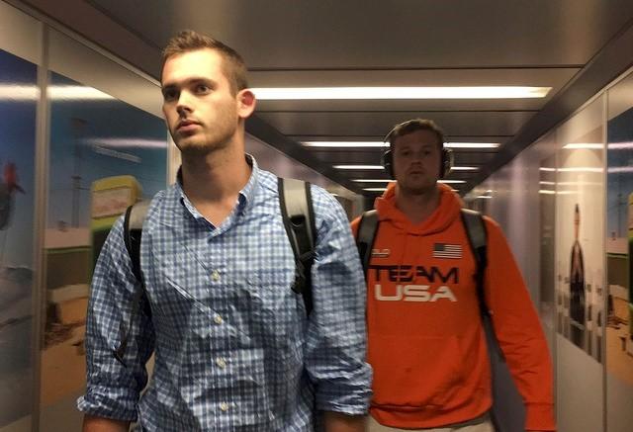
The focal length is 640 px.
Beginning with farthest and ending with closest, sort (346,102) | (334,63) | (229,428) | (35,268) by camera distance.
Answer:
(346,102) → (334,63) → (35,268) → (229,428)

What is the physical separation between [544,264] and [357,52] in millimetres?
2682

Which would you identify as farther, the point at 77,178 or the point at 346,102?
the point at 346,102

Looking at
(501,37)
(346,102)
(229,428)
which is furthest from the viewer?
(346,102)

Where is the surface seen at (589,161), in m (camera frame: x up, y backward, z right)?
(0.29, -3.44, 1.47)

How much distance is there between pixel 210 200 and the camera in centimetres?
155

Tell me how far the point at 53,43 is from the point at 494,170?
7.03 meters

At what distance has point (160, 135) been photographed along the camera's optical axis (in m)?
3.28

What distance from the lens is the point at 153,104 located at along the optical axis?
125 inches

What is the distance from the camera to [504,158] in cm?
702

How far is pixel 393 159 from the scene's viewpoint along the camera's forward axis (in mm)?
2441

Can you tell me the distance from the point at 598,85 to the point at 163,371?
2.72 meters

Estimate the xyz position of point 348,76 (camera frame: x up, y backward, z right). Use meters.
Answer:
(0.74, -3.39, 0.17)

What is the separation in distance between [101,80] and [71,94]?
28 centimetres

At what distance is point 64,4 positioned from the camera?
7.14 ft

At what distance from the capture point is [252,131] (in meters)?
4.96

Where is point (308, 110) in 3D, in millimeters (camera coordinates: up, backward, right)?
(741, -4465, -59)

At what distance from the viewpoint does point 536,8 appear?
7.59 ft

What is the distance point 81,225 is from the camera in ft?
7.96

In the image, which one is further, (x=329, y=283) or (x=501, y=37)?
(x=501, y=37)

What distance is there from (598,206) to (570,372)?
1210 mm

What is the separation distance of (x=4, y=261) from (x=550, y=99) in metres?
3.24

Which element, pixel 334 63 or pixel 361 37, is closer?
pixel 361 37
